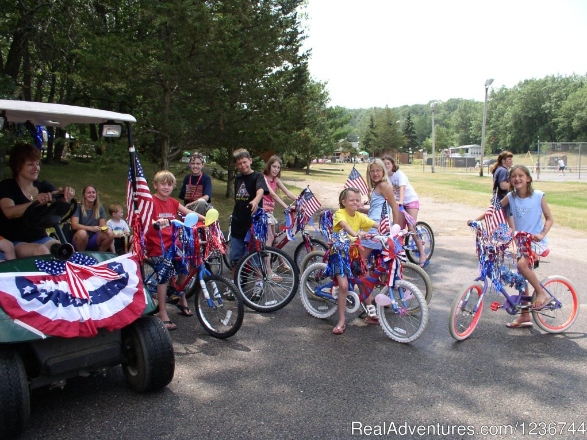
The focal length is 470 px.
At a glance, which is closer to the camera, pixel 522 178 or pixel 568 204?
pixel 522 178

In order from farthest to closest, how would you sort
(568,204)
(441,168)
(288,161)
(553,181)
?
(441,168)
(288,161)
(553,181)
(568,204)

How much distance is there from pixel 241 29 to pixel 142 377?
1163 centimetres

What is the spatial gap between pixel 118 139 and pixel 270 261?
297 inches

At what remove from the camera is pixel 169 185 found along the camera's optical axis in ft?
17.4

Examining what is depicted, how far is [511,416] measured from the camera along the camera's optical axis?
3.49 metres

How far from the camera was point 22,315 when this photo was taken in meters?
3.17

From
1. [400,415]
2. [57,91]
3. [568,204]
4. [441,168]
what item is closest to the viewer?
[400,415]

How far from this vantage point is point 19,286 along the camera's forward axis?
128 inches

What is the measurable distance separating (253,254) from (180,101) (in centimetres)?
851

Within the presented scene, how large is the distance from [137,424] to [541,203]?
4.56 meters

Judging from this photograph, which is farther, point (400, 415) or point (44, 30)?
point (44, 30)

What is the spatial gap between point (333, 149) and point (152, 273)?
40.9m

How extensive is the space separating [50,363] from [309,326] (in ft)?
9.48

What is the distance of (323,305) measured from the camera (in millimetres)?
5820

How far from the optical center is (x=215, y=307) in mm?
4915

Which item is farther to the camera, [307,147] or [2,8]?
[307,147]

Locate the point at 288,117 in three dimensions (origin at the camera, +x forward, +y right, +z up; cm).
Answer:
(1471, -16, 323)

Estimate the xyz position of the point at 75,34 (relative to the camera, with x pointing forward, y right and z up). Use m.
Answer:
(11.89, -5.55, 4.72)

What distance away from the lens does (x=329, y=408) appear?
359 cm

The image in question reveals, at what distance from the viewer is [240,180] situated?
251 inches

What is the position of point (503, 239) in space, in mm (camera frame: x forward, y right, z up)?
(4858, 2190, -206)

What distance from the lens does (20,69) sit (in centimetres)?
1647
